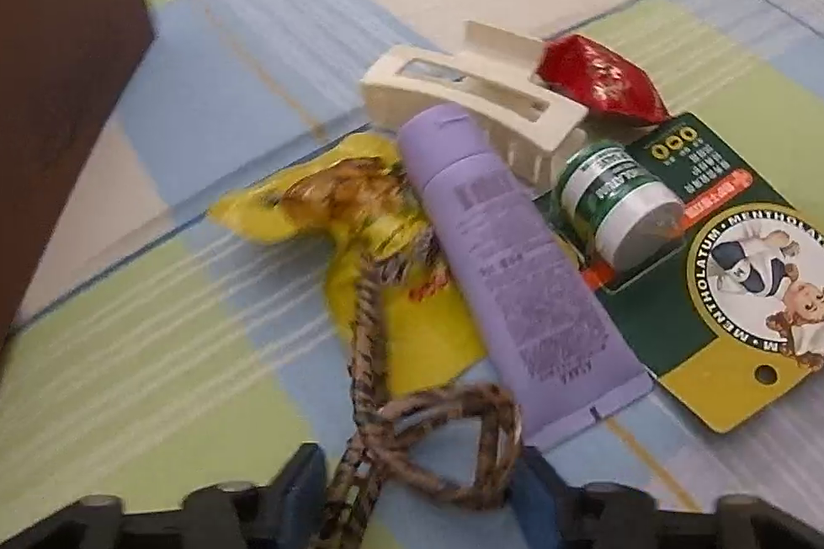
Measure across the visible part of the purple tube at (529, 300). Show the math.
Physical span: about 11.0 cm
Endpoints: (426, 110), (595, 421)
Span in pixels = sqrt((595 - 426)^2 + (421 - 110)^2) = 354 px
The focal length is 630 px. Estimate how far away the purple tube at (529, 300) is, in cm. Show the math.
Distance from the camera = focal length * physical span / span in pixels = 630 * 11.0 / 354 = 19.6 cm
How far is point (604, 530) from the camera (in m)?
0.09
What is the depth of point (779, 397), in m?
0.18
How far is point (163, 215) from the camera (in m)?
0.23
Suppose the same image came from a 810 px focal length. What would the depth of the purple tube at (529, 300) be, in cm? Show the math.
Distance from the camera = focal length * physical span / span in pixels = 810 * 11.0 / 354 = 25.2 cm
